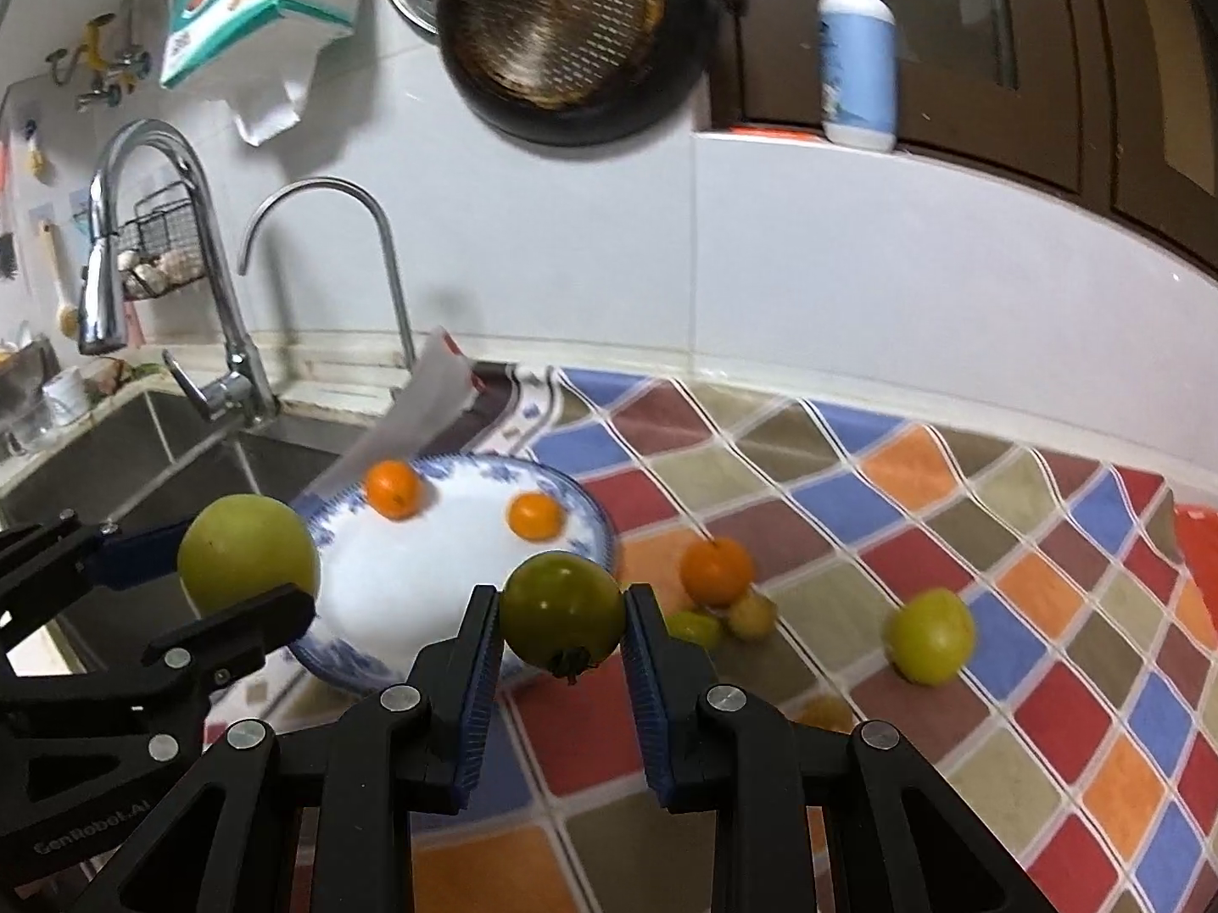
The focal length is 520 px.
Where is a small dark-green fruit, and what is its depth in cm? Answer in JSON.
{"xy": [563, 609], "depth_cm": 10.5}
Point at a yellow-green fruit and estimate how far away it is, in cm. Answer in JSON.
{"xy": [928, 635], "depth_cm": 20.3}
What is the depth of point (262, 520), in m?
0.139
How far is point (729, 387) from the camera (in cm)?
41.4
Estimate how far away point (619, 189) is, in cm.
38.1
